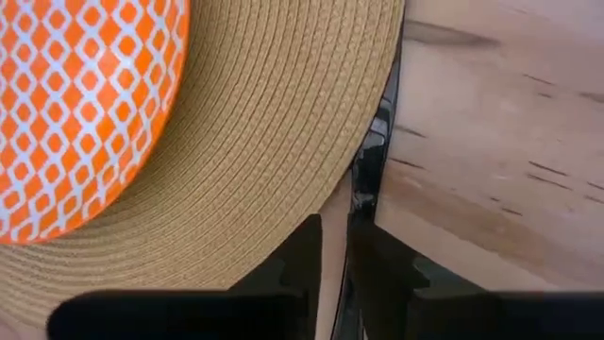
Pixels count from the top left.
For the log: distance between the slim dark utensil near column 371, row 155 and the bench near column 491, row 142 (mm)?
roughly 48 millimeters
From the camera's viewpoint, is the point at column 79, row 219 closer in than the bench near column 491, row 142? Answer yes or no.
no
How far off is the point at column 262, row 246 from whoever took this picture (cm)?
roughly 14.7 centimeters
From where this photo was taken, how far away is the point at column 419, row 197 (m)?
roughly 0.131 meters
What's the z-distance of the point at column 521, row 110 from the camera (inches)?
roughly 4.7 inches
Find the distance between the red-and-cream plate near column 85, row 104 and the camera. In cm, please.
roughly 16.5 centimeters
